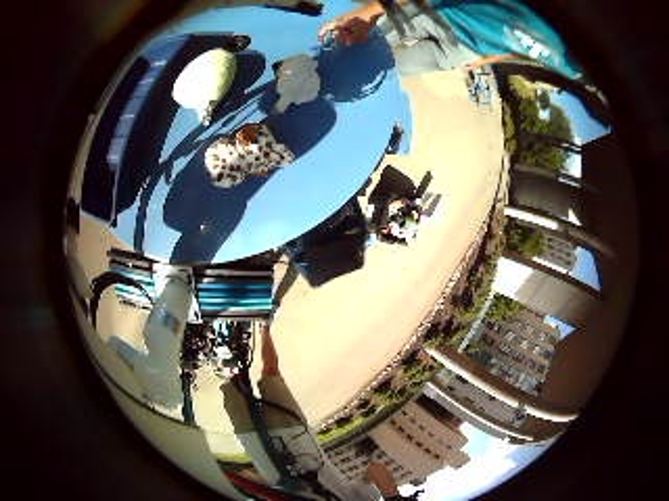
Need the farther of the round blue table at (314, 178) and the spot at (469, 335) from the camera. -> the spot at (469, 335)
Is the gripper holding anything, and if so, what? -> Nothing that can be seen
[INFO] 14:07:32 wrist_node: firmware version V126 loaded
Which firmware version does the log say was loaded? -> V126
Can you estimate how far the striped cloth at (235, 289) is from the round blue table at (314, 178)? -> around 0.38 metres
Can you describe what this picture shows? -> A fisheye view of a sunny outdoor terrace shows a blue table with a few soft-looking objects on it, a person's hand reaching in, and buildings and greenery beyond.
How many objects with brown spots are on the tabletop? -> There is one spotted object on the tabletop.
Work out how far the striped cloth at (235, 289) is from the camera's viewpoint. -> around 0.37 metres
